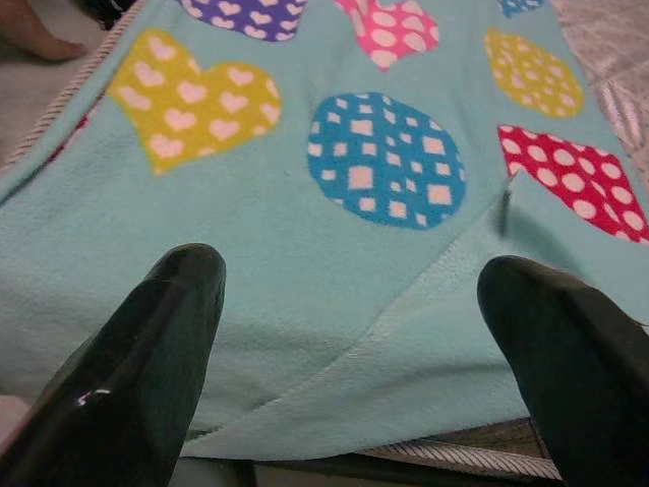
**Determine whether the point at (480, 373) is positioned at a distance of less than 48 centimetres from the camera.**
Yep

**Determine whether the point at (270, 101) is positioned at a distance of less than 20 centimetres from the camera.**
Nope

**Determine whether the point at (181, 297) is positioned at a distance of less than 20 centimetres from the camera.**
Yep

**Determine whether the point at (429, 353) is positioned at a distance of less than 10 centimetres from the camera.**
Nope

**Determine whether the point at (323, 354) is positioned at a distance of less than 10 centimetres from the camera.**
Nope

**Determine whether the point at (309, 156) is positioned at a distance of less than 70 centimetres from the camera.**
Yep

